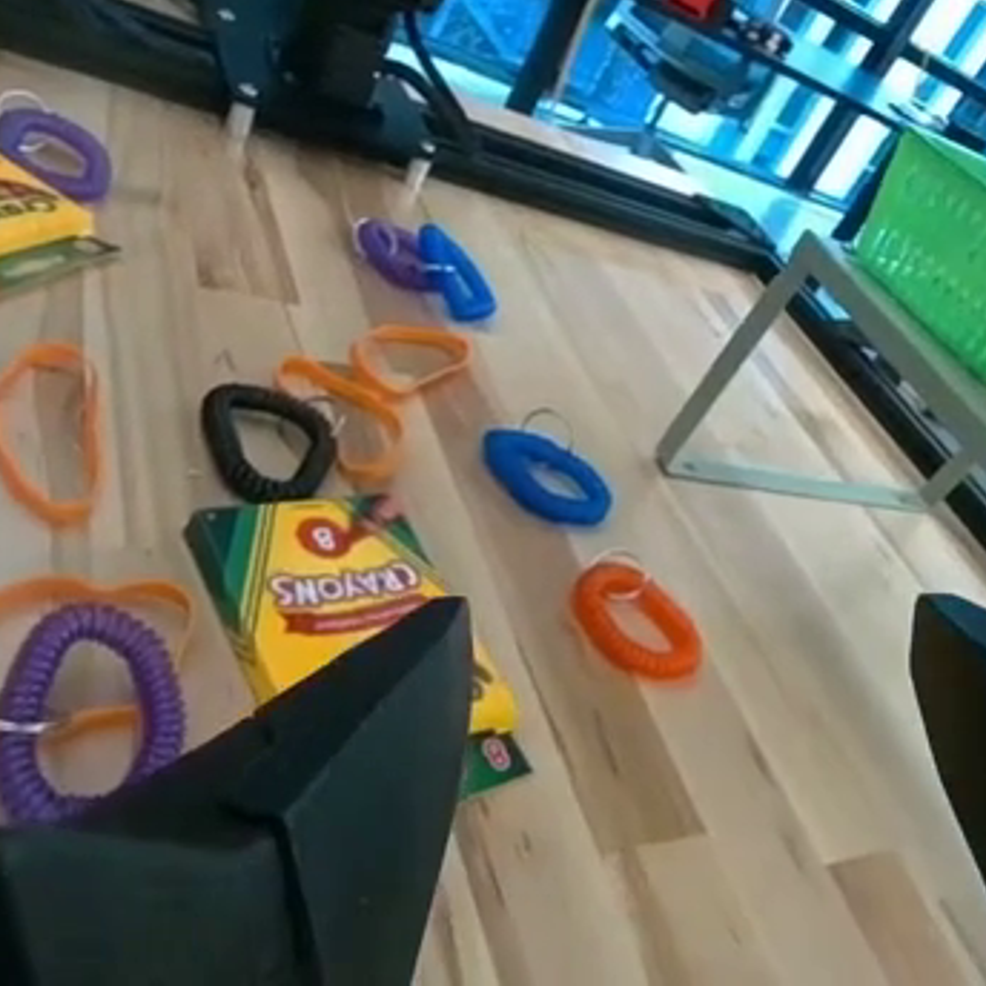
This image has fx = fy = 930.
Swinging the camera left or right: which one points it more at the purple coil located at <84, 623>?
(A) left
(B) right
A
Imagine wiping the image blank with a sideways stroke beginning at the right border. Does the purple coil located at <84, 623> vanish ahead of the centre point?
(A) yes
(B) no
B
